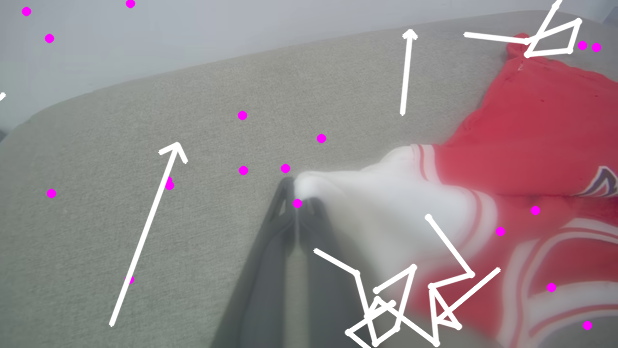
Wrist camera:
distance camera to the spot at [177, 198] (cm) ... 20.2
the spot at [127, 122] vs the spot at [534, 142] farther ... spot at [127, 122]
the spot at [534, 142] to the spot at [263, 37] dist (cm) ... 53.5
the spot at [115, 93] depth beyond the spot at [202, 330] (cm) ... 20.1
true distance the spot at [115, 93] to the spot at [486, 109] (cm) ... 48.9
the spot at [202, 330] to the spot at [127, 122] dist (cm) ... 25.8
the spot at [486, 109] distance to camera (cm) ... 23.7
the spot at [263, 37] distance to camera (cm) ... 54.2
